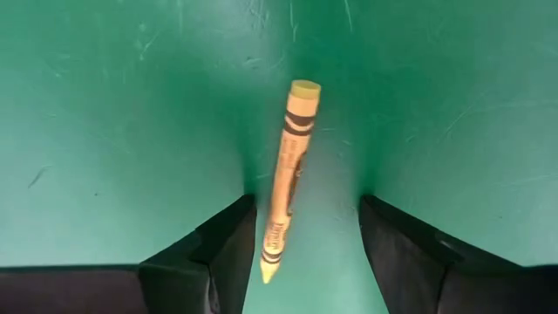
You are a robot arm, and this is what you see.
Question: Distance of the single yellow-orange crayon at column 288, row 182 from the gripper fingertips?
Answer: 1.6 cm

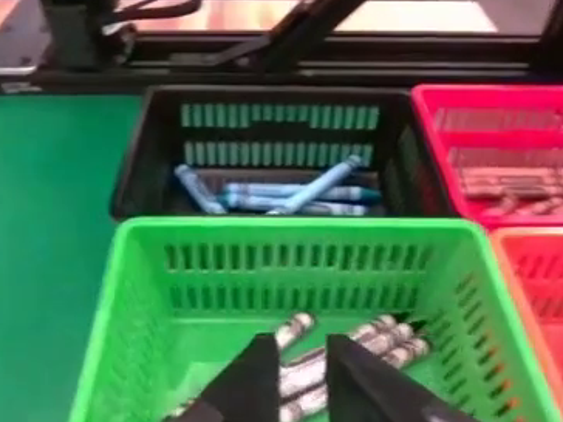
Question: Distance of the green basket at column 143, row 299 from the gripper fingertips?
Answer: 11.7 cm

